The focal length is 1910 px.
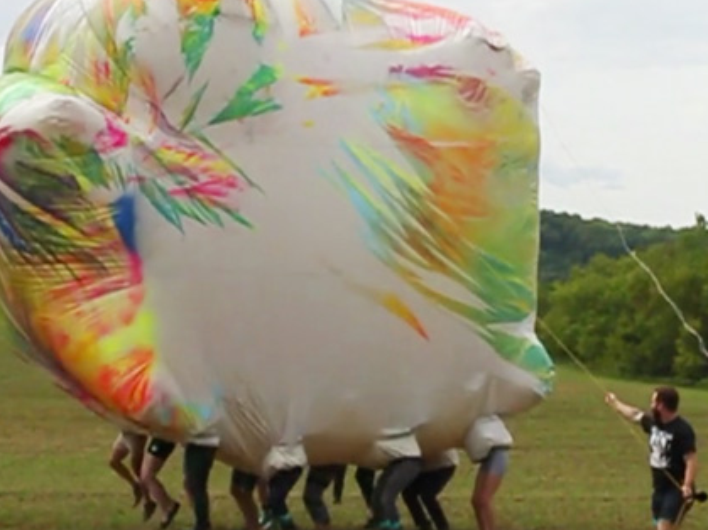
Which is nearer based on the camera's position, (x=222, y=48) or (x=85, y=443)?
(x=222, y=48)

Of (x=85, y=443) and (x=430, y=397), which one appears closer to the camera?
(x=430, y=397)

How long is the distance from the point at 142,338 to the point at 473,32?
4.74 meters

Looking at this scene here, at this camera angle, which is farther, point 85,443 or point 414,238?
point 85,443

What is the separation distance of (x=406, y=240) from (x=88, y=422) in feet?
74.5

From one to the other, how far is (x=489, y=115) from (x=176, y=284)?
373cm

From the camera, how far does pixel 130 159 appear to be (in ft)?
54.8

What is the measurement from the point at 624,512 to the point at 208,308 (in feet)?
23.8

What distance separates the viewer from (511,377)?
60.9 ft

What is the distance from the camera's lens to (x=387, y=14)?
1855 centimetres

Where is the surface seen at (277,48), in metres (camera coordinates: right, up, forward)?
(-0.70, 2.00, 17.58)

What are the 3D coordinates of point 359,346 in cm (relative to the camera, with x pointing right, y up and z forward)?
(5, -75, 1761)

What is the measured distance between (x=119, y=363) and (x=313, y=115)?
3030mm

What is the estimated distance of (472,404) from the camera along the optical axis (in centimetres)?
1838

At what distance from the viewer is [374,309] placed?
17648mm

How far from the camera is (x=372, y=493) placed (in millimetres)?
19260

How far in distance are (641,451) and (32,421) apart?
12.8 meters

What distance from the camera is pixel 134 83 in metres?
16.9

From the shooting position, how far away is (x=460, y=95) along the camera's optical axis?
1842cm

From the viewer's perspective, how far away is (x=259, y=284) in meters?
17.2

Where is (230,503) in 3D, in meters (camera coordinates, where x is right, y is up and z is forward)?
(-1.47, -2.85, 22.88)
